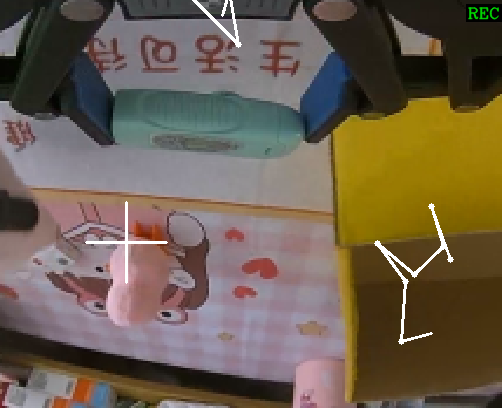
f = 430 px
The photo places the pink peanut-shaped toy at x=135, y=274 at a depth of 34.4 centimeters.
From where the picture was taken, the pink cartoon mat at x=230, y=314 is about 47.7 centimeters away.
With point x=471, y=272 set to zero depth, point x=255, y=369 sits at 22.2 centimeters.
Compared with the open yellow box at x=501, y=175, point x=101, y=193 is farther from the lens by 16.6 centimeters.
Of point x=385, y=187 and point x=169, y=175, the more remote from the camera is point x=169, y=175.
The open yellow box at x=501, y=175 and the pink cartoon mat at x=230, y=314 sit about 35.5 centimeters from each other.
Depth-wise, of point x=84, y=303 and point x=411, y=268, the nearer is point x=411, y=268.
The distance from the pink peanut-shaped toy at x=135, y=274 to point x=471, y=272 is 30.5 centimeters.
